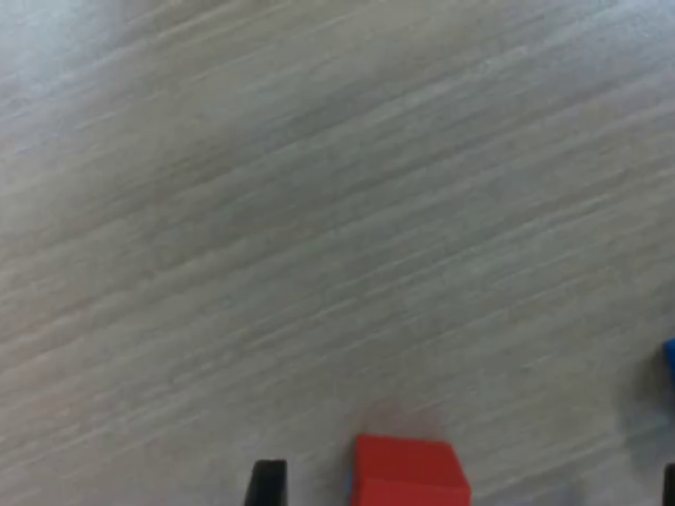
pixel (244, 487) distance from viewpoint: 17.3 cm
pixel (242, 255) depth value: 16.6 cm
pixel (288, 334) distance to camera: 16.8 cm
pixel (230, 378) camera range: 16.9 cm
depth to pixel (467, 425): 17.2 cm
